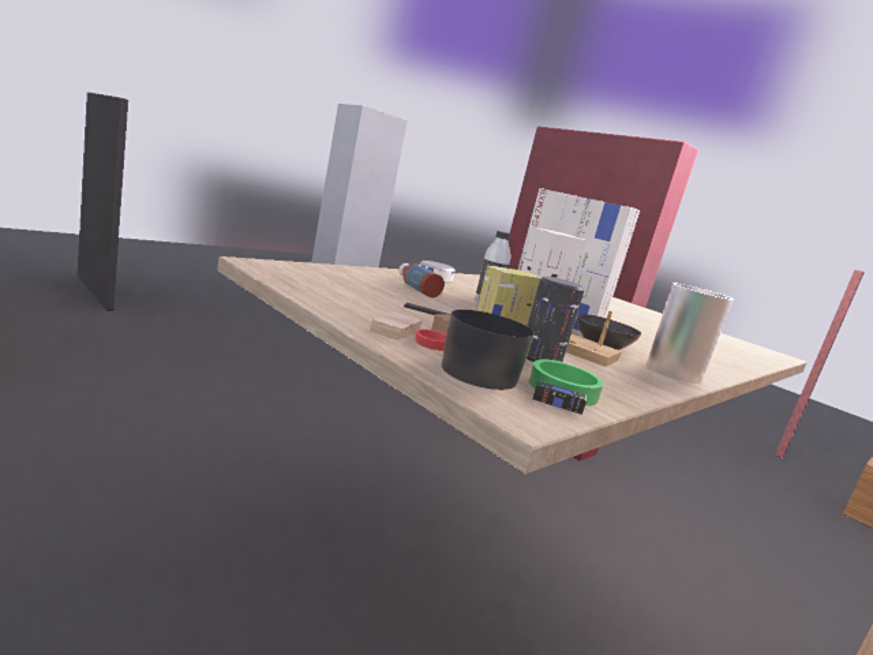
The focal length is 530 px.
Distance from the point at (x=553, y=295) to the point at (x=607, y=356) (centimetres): 17
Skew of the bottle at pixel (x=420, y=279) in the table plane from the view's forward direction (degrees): 34
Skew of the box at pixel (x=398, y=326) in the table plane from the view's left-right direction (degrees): 70
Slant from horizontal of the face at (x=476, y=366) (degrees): 86
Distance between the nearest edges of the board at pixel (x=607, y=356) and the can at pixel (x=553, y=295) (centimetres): 6
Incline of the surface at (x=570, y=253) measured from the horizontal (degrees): 90
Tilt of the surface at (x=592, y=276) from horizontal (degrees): 90
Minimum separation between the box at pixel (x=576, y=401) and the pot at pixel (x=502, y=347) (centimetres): 2
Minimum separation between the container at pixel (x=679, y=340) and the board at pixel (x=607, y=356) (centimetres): 5
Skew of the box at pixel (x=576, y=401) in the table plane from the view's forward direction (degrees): 78
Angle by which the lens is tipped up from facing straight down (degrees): 75
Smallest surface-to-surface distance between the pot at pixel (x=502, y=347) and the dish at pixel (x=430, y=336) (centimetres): 3
